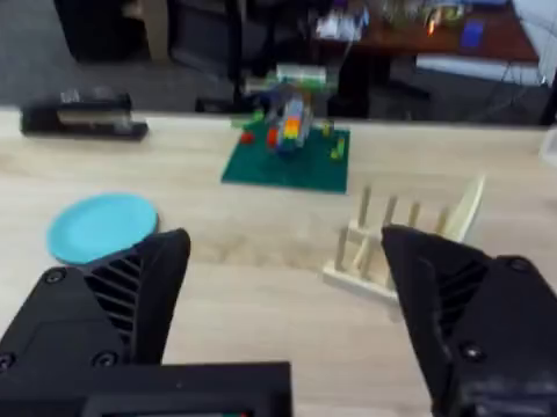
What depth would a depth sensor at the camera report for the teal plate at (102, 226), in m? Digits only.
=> 0.474
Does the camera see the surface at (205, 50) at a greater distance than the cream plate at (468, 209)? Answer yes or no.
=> yes
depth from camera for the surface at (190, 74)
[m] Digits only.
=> 3.163
